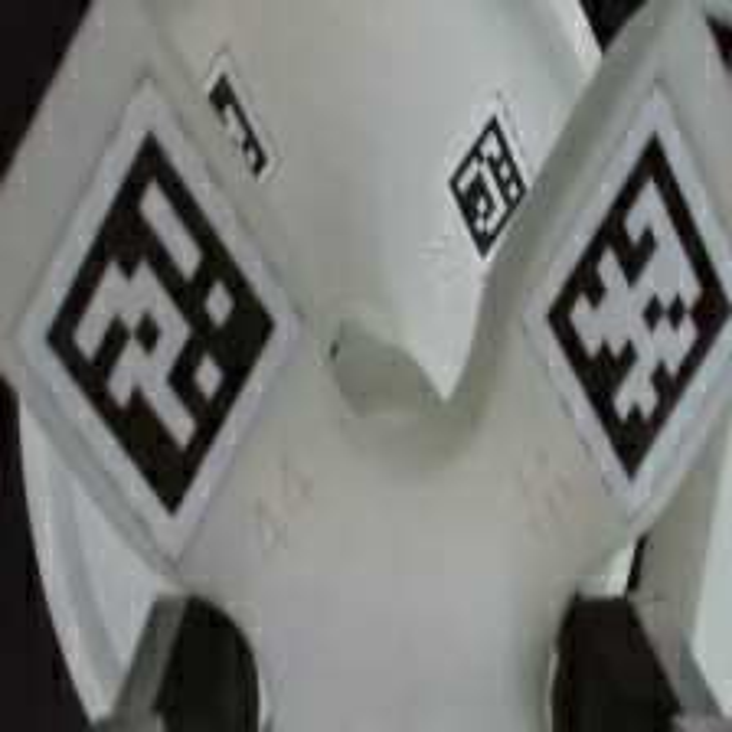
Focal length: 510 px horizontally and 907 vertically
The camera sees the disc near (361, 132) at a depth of 17.0 centimeters.
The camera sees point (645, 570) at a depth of 19.1 centimeters.
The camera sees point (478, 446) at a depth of 6.9 centimeters.
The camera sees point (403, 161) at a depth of 17.3 centimeters.
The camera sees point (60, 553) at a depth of 16.4 centimeters.
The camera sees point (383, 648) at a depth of 7.3 centimeters.
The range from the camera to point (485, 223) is 17.9 centimeters.
